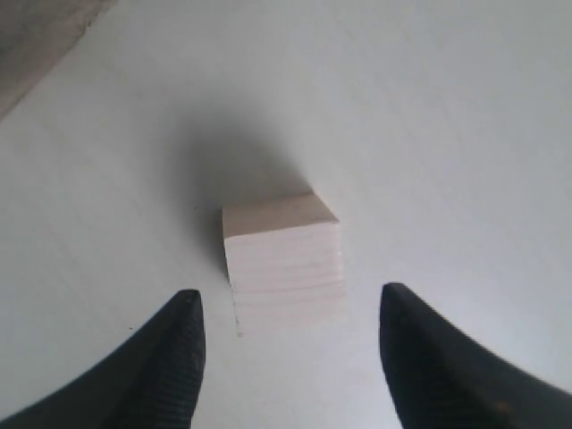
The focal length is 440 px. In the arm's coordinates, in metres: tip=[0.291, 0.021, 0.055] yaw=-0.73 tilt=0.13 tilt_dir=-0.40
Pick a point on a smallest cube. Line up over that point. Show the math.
Smallest cube: at (281, 241)
Going straight down, the gripper lands at: (277, 270)
Gap right in the picture ≈ 0.001 m
Gap up in the picture ≈ 0.011 m
Picture right, in the arm's axes = (cos(yaw), sin(yaw)) = (cos(-0.73), sin(-0.73)) = (0.745, -0.667)
Picture up, in the arm's axes = (-sin(yaw), cos(yaw)) = (0.667, 0.745)
Move = gap right × picture right + gap up × picture up = 0.001 × (0.745, -0.667) + 0.011 × (0.667, 0.745) = (0.008, 0.008) m
Target = tip + move = (0.291, 0.021) + (0.008, 0.008) = (0.299, 0.029) m
Length of the move = √(0.008² + 0.008²) = 0.011 m
Lined up before the move (within 0.02 m)? 0.011 < 0.02, so yes
